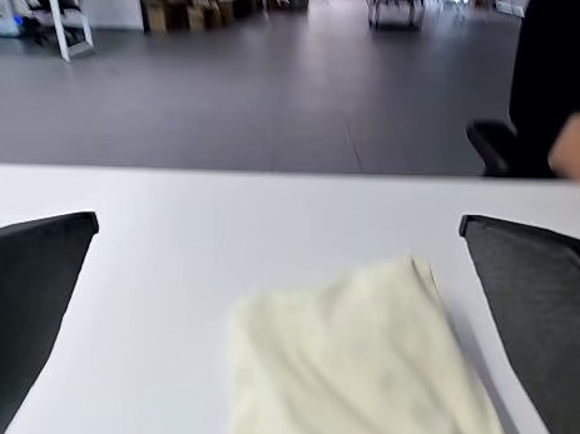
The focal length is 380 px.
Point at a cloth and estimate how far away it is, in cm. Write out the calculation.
Location: (353, 384)
Endpoints: (231, 368), (471, 368)
Apparent size = 471 - 231 = 240 px
Actual size ≈ 16.1 cm
Depth = focal length * actual size / apparent size = 380 * 16.1 / 240 = 25.5 cm
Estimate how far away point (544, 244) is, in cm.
7.0
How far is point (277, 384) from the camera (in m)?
0.24
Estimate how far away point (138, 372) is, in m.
0.25
